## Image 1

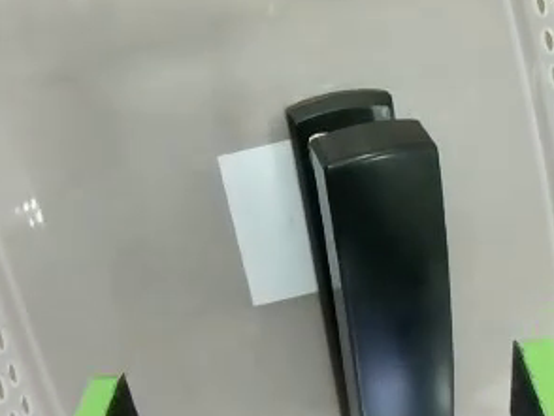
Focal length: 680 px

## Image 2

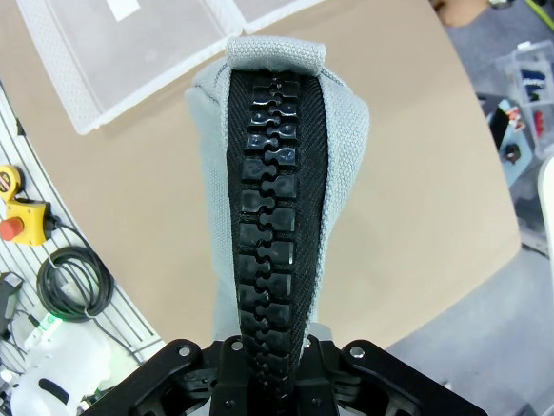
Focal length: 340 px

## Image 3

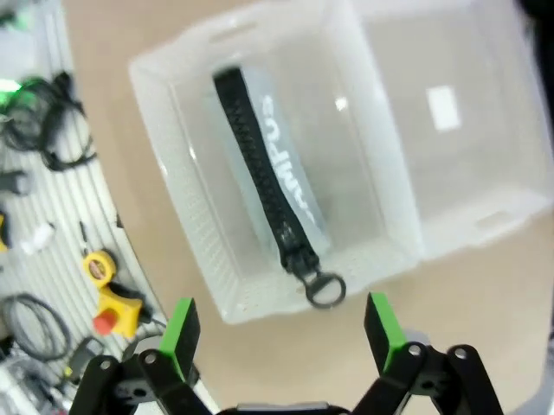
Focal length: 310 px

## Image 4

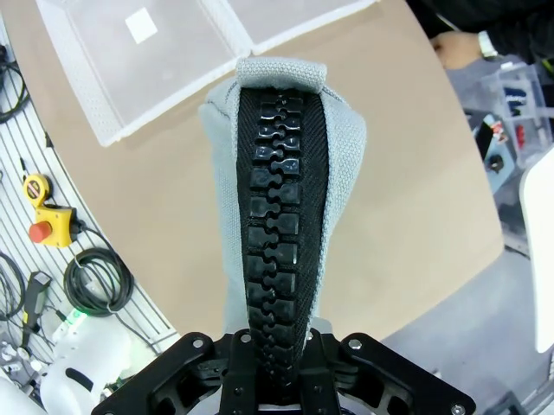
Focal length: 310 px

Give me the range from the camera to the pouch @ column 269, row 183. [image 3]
Approx. 26.0 cm.
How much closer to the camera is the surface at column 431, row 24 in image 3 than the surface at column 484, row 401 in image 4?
157.6 cm.
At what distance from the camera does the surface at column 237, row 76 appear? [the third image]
Approx. 25.9 cm.
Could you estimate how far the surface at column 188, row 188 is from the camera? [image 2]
Approx. 43.7 cm.
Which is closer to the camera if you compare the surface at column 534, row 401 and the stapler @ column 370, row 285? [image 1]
The surface at column 534, row 401.
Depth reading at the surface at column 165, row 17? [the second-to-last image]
Approx. 31.7 cm.
